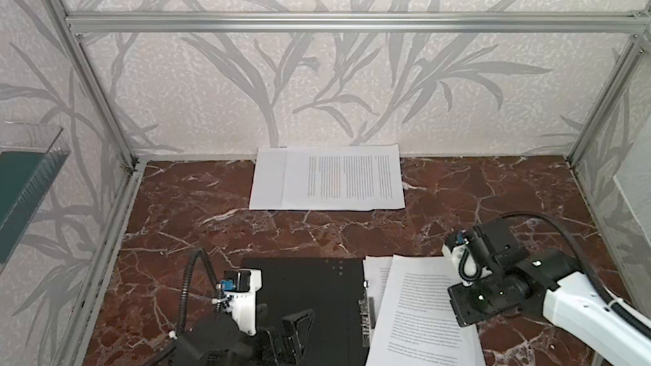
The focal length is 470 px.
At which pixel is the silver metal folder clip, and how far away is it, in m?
(365, 305), 0.960 m
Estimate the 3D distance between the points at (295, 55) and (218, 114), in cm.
26.2
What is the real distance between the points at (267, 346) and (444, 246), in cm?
34.6
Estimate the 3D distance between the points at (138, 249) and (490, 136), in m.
0.92
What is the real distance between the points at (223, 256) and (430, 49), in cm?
65.3
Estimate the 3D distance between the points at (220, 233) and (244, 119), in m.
0.30
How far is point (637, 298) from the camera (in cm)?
103.9
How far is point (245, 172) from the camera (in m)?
1.22
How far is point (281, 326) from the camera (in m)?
0.66
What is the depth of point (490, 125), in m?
1.21
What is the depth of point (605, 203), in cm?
118.0
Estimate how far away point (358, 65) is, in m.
1.07
